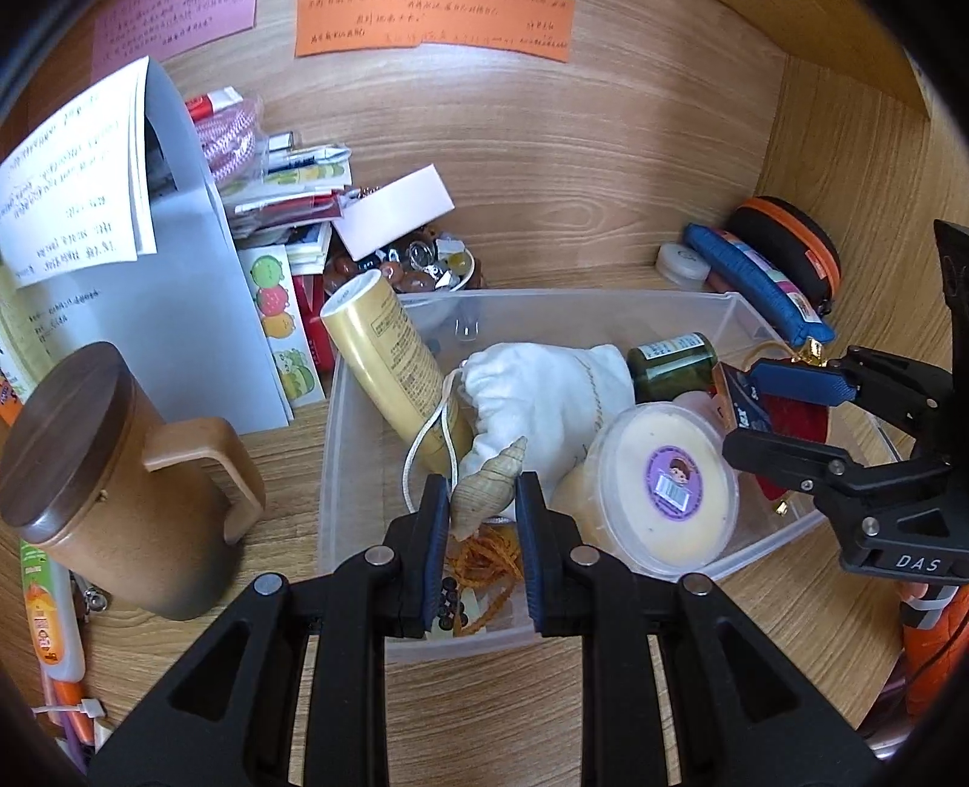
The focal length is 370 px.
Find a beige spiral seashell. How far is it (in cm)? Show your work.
Pixel: (488, 488)
Opposite edges: (476, 471), (506, 508)
Size in pixels = sqrt((506 - 476)**2 + (508 - 471)**2) = 48 px
Actual size ~ 1.5 cm
Distance = focal length * actual size / size in pixels = 370 * 1.5 / 48 = 11.6 cm
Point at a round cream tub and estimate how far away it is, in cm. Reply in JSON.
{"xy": [661, 485], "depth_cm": 11.9}
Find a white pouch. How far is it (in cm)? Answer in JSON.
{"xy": [545, 388], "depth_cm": 17.2}
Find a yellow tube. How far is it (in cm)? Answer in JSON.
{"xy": [388, 358], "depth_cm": 14.1}
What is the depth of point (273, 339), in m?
0.181
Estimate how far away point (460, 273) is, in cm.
24.2
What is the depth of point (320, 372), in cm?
22.3
